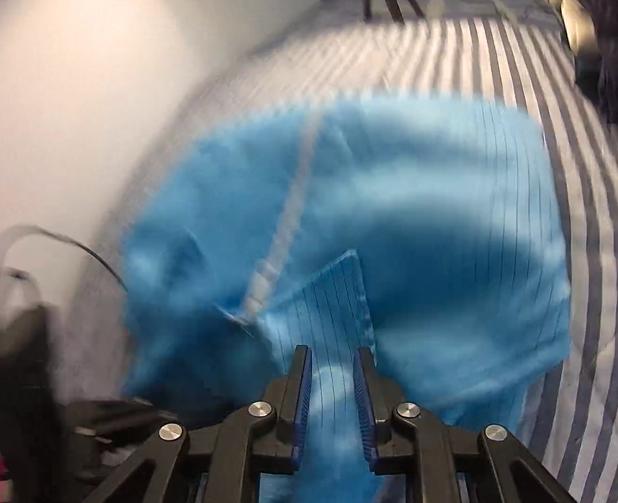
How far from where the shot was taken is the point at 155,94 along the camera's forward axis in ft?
1.465

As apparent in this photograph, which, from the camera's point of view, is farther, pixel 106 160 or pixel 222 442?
pixel 106 160

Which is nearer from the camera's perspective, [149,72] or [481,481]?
[481,481]

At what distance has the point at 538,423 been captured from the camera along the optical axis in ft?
0.314

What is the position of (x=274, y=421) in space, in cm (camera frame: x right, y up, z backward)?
(-1.0, -4.7, -7.2)

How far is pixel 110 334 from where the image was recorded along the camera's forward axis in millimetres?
275

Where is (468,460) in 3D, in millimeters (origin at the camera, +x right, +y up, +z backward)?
(42, -55, -55)

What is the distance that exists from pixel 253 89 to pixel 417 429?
0.491 m

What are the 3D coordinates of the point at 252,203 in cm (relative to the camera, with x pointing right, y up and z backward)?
(-3.8, 3.3, -19.6)

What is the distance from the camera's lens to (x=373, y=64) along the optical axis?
324 mm

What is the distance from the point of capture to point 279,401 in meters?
0.080

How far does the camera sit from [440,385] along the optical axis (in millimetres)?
111

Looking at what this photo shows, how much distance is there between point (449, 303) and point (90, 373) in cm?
38.7

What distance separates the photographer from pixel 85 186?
1.236ft

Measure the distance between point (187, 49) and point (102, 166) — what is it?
0.298 meters

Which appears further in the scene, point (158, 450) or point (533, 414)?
point (533, 414)

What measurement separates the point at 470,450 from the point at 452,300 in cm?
7.9

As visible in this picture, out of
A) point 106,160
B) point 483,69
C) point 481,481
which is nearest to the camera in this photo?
point 481,481

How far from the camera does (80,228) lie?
38.1cm

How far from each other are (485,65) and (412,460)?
14.52 inches

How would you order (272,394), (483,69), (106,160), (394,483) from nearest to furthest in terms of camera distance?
1. (272,394)
2. (394,483)
3. (483,69)
4. (106,160)

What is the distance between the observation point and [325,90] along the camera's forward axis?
1.072 ft

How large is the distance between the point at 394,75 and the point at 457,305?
11.22 inches
